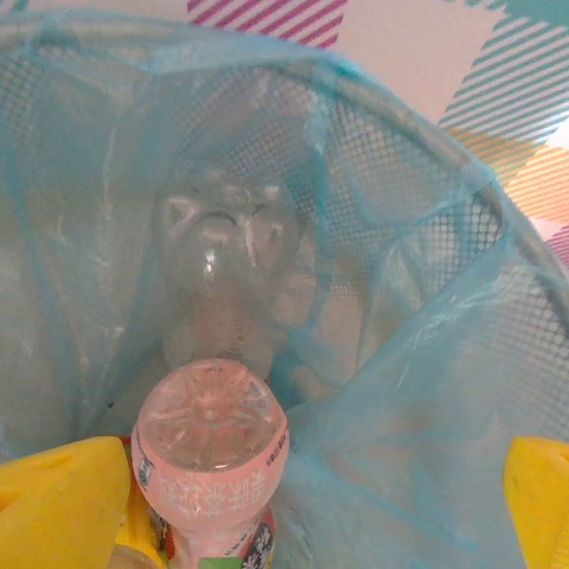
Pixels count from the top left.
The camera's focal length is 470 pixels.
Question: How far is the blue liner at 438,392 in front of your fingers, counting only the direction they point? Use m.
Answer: 0.079 metres

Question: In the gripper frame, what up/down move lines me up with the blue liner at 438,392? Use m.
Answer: Down 0.047 metres

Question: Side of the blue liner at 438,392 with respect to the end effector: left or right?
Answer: Right

